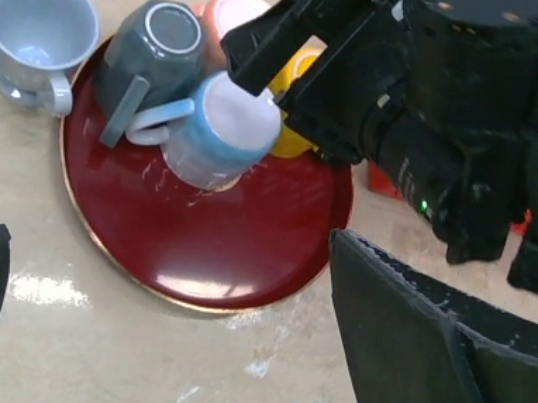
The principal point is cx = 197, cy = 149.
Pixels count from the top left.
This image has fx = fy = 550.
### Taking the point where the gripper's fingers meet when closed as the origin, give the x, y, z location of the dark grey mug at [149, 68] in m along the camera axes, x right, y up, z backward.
(-0.030, 0.089, -0.287)

